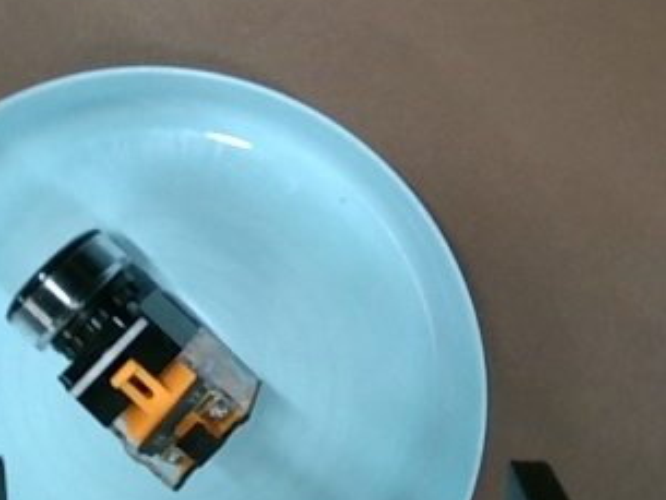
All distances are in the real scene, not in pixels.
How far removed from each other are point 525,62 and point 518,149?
0.084 feet

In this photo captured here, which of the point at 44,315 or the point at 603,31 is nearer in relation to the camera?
the point at 44,315

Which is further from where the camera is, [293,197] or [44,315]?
[293,197]

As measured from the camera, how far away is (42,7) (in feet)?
0.794

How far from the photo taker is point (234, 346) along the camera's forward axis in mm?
252

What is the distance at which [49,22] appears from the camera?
0.243 m

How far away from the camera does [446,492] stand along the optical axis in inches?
9.74

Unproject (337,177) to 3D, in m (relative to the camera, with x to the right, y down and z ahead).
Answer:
(0.001, -0.021, 0.240)

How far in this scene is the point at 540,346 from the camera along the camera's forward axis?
0.842 ft

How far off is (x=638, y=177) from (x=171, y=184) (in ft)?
0.450

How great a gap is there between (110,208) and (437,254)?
9.6 centimetres

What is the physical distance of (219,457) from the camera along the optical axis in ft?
0.842

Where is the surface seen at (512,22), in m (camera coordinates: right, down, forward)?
(0.052, -0.066, 0.244)

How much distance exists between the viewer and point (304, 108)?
230 mm

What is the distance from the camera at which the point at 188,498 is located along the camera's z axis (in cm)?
25.8

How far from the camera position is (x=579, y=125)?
0.248 metres

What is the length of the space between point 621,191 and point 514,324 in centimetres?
5.0

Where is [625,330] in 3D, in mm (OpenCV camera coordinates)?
(87, 24, 256)

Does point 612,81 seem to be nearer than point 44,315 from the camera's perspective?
No

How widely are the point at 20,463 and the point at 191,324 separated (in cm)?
7.3

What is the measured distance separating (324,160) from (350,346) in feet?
0.181
